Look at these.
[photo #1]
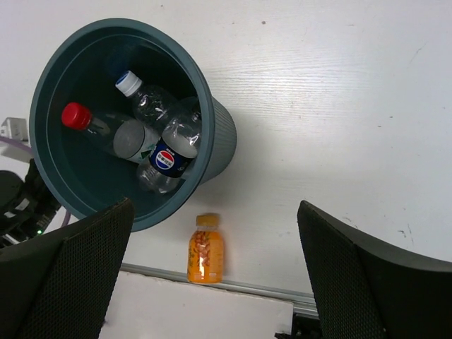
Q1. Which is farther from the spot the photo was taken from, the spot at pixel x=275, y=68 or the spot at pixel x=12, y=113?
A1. spot at pixel x=12, y=113

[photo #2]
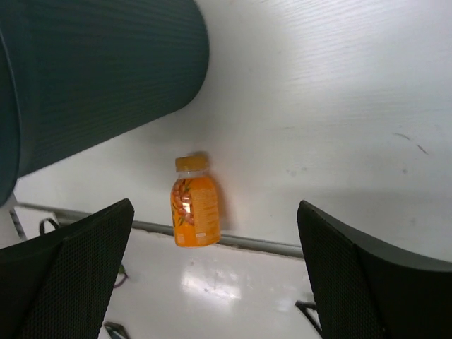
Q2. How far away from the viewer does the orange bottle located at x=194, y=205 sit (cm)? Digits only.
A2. 34.9

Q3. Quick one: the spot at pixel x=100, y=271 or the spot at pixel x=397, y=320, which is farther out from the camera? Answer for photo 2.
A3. spot at pixel x=100, y=271

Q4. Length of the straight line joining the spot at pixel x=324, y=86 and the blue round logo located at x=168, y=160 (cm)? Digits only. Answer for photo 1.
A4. 29.1

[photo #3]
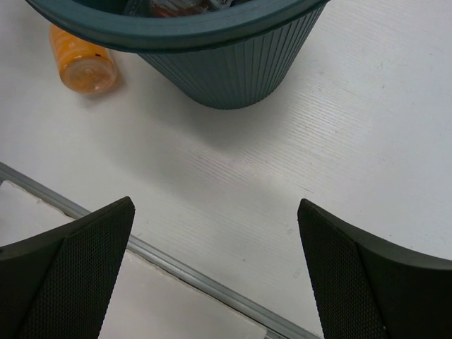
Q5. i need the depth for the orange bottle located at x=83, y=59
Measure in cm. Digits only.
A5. 31.5

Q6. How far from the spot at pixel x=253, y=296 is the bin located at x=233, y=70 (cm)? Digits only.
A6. 27.5

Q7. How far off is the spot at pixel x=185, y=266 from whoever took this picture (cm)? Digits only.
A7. 35.7

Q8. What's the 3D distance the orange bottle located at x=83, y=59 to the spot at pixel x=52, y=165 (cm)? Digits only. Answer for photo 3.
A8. 15.7

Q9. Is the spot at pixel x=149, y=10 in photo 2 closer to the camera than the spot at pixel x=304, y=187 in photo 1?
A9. Yep

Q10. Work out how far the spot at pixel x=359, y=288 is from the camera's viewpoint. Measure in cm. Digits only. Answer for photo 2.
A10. 8.0

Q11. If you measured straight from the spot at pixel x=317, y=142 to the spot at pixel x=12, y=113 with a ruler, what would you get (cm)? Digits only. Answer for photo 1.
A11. 70.5

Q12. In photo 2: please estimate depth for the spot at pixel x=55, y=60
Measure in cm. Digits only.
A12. 16.2

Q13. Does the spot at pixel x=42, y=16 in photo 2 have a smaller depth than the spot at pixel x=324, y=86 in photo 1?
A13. Yep

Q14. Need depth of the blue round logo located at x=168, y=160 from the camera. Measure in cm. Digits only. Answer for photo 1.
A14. 37.7

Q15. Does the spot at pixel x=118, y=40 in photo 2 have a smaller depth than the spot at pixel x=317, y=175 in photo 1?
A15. Yep

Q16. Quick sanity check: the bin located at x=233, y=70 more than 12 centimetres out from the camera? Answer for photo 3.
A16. Yep

